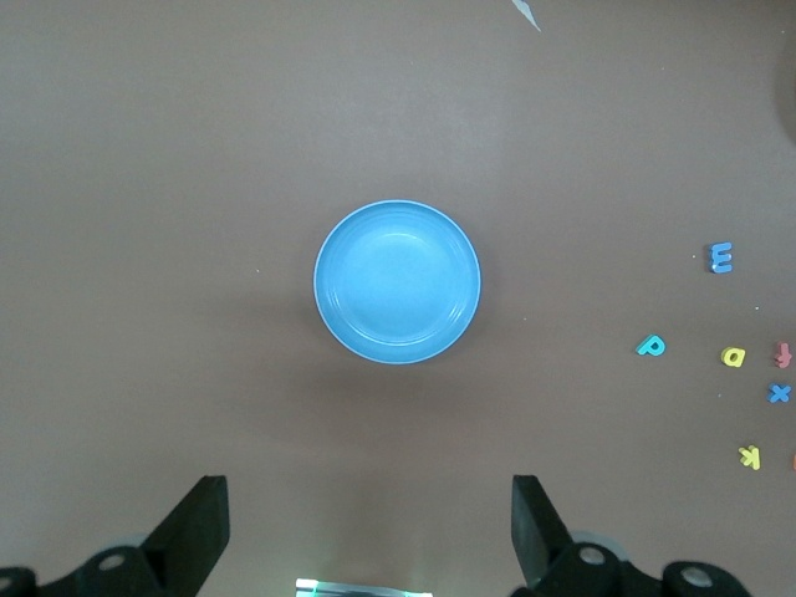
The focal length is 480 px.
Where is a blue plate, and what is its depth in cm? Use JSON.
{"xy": [396, 266], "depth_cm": 58.4}
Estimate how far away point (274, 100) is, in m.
0.550
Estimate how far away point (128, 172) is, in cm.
56.5
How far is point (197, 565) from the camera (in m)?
0.129
